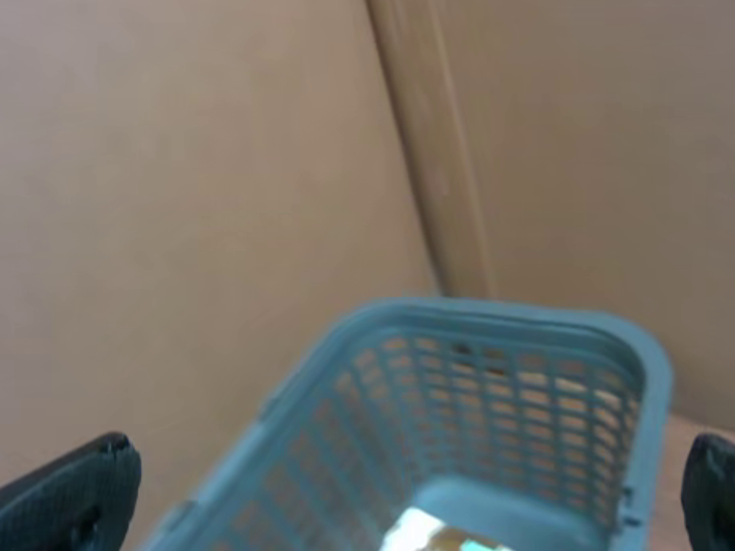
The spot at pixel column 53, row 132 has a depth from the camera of 373 millimetres.
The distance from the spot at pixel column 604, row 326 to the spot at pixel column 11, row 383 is 441 millimetres.
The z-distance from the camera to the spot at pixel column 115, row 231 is 422 millimetres.
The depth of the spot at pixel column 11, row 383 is 384 millimetres.
